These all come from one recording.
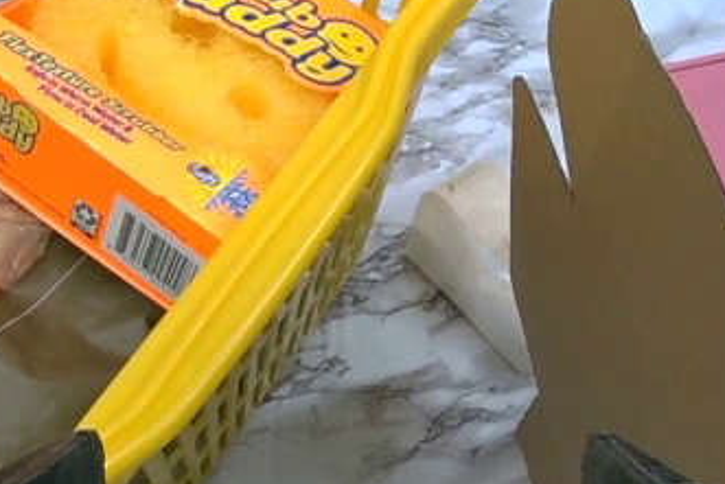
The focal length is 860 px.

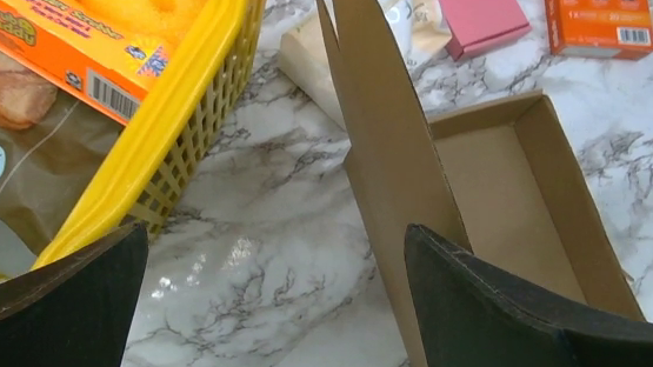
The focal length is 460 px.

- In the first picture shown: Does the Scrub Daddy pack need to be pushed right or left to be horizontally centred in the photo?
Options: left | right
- right
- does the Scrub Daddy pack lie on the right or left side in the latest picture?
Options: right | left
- left
